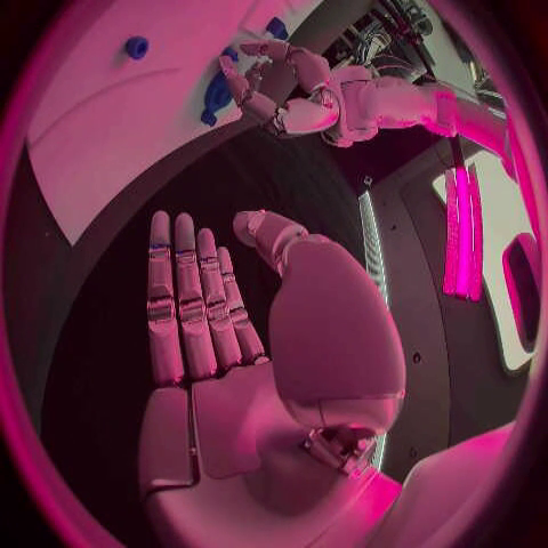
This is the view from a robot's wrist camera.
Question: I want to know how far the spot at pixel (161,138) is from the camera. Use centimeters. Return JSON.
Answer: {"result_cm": 13.7}

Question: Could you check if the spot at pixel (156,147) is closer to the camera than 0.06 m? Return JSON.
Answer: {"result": false}

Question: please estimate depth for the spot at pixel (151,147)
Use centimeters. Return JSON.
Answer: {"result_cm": 13.1}

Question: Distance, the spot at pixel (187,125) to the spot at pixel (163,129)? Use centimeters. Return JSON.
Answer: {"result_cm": 5.0}

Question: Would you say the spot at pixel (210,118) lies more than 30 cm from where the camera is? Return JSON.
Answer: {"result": false}

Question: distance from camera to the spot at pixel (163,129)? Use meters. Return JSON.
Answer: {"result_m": 0.130}

